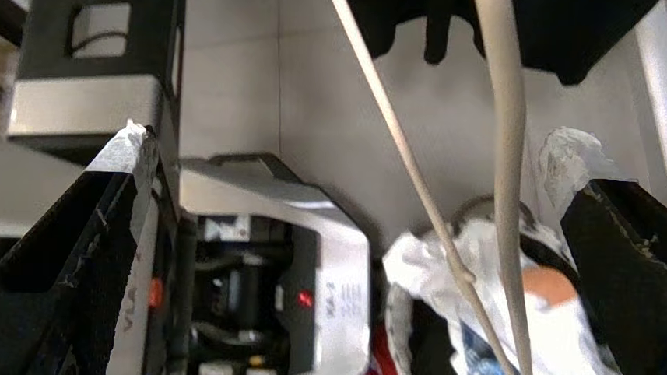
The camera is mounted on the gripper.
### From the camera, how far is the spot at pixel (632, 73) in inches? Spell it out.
forty-six inches

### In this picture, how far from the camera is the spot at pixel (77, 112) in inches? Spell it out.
seventeen inches

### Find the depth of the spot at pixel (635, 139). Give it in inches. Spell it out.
forty-five inches

